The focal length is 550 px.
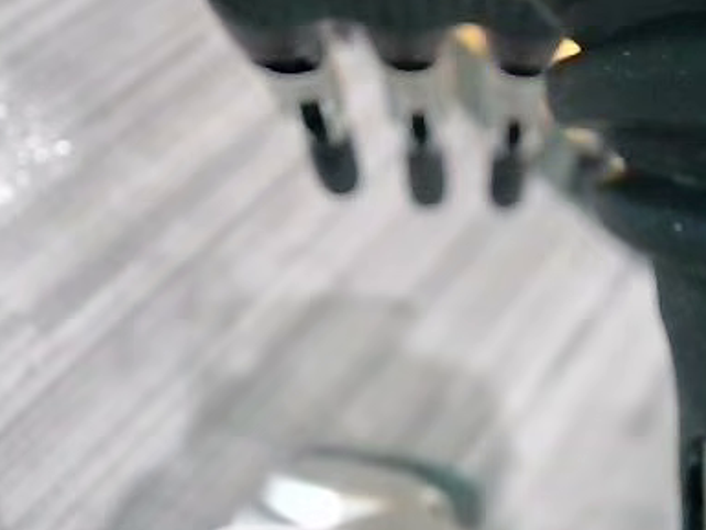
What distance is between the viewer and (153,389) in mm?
573

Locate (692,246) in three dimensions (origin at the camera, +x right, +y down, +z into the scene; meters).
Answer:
(0.040, -0.002, 0.061)

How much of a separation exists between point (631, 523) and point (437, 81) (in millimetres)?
601

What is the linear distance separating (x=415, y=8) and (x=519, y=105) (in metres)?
0.047

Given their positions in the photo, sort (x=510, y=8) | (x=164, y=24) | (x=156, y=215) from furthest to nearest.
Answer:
(x=164, y=24), (x=156, y=215), (x=510, y=8)

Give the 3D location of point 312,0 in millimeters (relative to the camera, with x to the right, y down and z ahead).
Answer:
(-6, -48, 108)

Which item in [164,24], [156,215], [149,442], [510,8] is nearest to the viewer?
[510,8]

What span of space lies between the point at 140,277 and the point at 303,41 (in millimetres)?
529

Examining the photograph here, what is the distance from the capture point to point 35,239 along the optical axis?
0.615 meters

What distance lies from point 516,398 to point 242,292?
0.320 m

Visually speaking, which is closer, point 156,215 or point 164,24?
point 156,215

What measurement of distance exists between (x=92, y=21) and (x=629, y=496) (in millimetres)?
814

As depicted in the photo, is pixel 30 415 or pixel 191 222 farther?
pixel 191 222

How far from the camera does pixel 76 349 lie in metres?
0.580

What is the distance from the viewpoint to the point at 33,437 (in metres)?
0.551

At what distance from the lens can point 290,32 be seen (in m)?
0.119

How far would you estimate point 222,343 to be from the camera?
0.593 m

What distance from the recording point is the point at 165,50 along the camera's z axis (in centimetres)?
70.7

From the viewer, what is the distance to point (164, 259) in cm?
61.8

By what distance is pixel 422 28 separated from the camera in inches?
4.44

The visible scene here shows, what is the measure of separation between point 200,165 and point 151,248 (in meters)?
0.107

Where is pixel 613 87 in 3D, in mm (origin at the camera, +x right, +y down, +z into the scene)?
(31, -21, 63)
